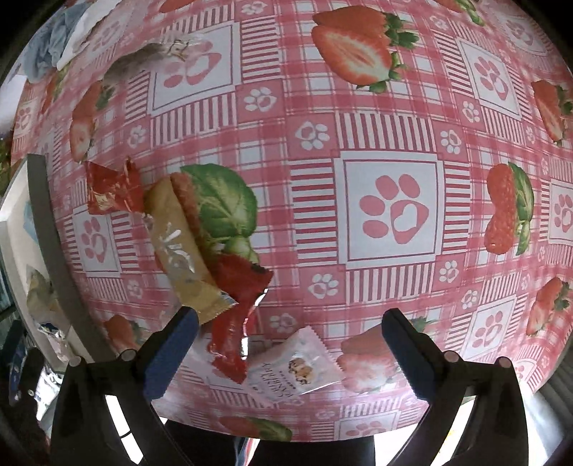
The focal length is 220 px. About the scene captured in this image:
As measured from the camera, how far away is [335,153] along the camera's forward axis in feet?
0.381

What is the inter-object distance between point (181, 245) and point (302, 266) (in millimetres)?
78

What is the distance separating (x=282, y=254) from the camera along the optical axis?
0.134 metres

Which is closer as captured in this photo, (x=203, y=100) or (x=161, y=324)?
(x=203, y=100)

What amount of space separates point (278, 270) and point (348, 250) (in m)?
0.044

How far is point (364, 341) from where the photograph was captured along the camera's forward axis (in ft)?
0.478

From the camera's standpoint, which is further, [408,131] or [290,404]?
[290,404]

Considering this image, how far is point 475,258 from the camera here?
4.81 inches

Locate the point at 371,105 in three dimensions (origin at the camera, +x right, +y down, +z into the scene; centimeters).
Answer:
(4.9, -8.3, 10.6)

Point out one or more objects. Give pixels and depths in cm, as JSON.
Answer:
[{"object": "pale pink pouch", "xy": [294, 369], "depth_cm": 15.8}, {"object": "strawberry-and-paw tablecloth", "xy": [390, 208], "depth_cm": 12.1}, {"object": "long tan-gold bar", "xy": [183, 251], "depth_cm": 13.0}, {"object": "crinkly red packet", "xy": [235, 323], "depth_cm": 13.7}]

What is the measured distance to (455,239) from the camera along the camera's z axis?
12.1 cm

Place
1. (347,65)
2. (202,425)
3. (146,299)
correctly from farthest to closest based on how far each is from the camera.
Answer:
(202,425)
(146,299)
(347,65)

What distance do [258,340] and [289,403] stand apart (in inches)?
3.27

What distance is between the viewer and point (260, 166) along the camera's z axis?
121 millimetres

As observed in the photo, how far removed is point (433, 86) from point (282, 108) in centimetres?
10.6

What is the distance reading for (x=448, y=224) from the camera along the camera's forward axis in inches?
4.69

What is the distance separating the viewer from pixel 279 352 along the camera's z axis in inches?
6.05

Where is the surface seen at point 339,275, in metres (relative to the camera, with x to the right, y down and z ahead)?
(0.031, 0.019, 0.134)
